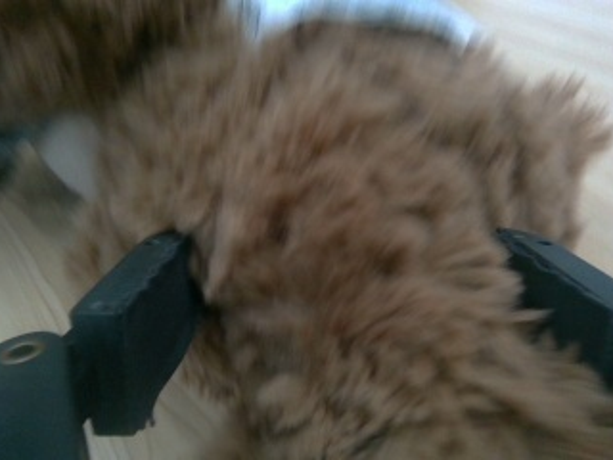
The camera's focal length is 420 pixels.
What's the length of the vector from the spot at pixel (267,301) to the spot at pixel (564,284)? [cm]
roughly 5.6 cm
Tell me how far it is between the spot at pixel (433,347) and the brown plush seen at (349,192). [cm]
About 3.5 cm apart.
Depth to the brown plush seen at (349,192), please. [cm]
8.7 cm or so.
